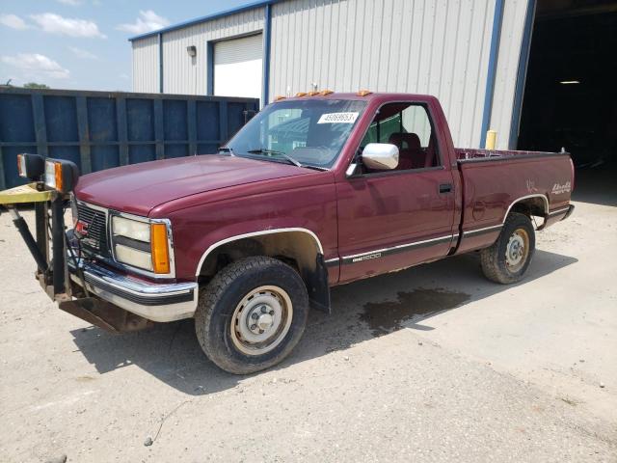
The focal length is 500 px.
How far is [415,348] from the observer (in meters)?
3.99

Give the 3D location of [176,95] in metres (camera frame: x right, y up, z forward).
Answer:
(-2.55, 2.63, 9.65)

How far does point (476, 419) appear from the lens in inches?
121

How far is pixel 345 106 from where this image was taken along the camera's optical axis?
165 inches

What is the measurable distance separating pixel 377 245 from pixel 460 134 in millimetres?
6944

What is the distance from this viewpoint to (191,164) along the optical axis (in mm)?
4082

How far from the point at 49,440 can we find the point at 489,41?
9.48 metres

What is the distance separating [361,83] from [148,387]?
32.2 feet

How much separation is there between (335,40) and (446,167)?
8.77m

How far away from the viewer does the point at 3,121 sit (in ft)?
26.4

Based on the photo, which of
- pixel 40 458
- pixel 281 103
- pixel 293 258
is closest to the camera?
pixel 40 458

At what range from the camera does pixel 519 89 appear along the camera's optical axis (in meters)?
9.27

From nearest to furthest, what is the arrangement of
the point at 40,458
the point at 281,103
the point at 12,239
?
the point at 40,458 → the point at 281,103 → the point at 12,239

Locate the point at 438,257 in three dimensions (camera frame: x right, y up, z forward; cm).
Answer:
(122, -24, 468)

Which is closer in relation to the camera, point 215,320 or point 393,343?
point 215,320

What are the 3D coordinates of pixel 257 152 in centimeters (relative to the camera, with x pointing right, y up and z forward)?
(-44, 69, 434)

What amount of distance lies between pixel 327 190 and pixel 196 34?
637 inches

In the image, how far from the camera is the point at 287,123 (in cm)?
447

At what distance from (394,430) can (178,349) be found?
1.80 metres

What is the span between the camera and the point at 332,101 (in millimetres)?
4301

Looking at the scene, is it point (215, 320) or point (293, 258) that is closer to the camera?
point (215, 320)

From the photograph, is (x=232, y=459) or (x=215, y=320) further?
(x=215, y=320)

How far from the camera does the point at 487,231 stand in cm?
505
